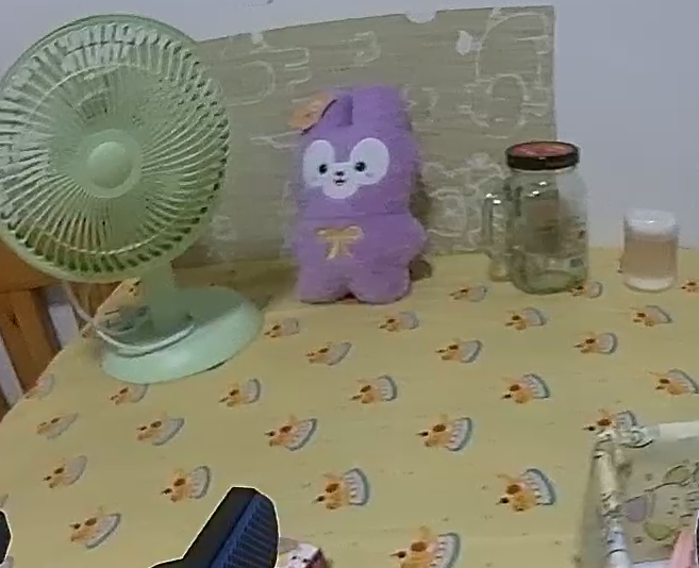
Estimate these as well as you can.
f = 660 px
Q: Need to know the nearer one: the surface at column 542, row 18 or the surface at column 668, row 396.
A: The surface at column 668, row 396.
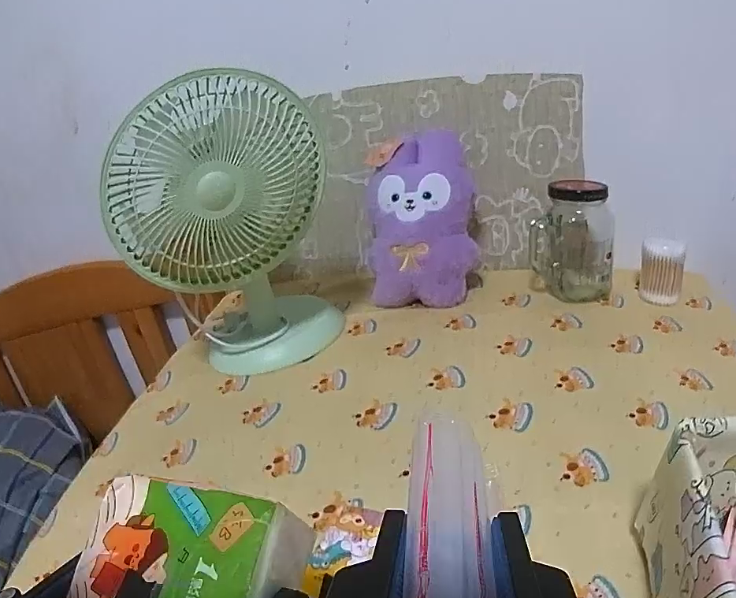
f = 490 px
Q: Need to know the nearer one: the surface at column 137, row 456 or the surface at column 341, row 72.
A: The surface at column 137, row 456.
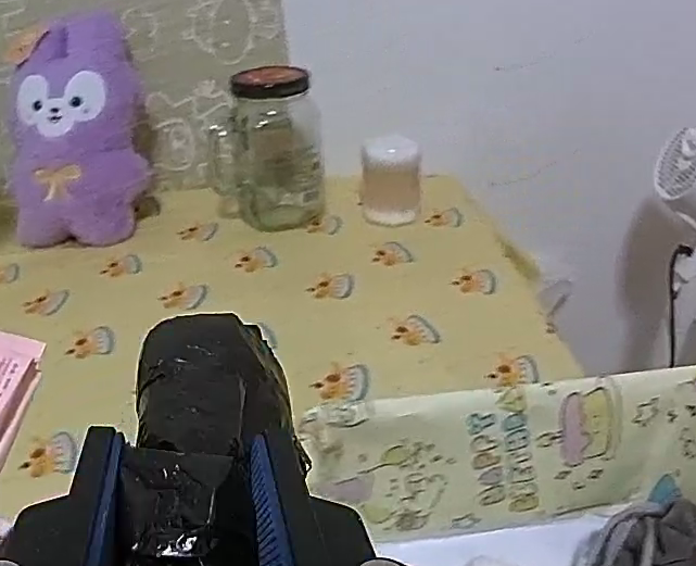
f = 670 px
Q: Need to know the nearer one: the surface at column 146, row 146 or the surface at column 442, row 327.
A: The surface at column 442, row 327.
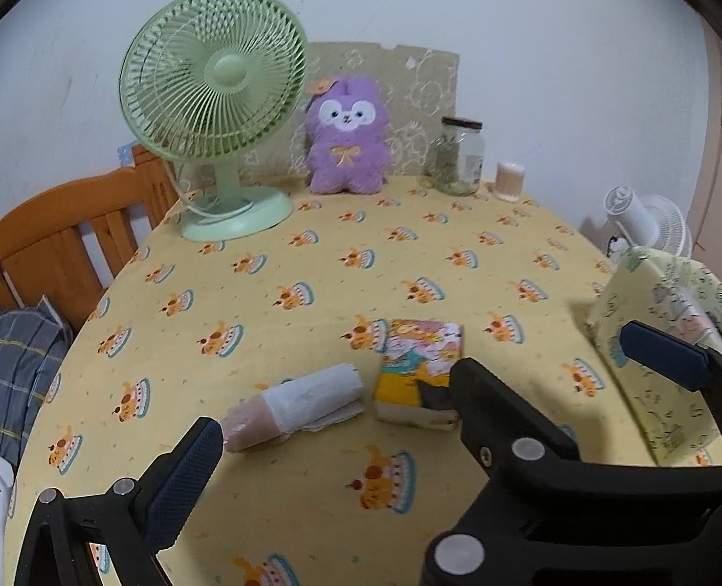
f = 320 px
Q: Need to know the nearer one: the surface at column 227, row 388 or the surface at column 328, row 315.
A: The surface at column 227, row 388.
